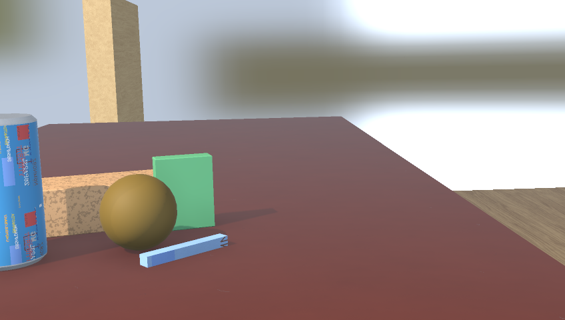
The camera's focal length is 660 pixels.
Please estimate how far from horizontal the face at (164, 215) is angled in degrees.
approximately 89°
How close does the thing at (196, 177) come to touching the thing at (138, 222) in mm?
approximately 21mm
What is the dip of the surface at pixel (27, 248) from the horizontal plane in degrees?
approximately 90°
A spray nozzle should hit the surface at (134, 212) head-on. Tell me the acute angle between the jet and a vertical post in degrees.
approximately 77°
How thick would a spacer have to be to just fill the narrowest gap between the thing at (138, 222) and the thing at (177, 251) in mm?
approximately 13mm
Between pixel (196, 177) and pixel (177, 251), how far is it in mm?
approximately 109mm
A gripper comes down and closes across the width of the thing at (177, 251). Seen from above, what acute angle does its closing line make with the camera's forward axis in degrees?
approximately 44°
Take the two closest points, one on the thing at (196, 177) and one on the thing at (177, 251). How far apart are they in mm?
approximately 60mm
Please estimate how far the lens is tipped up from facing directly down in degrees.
approximately 81°
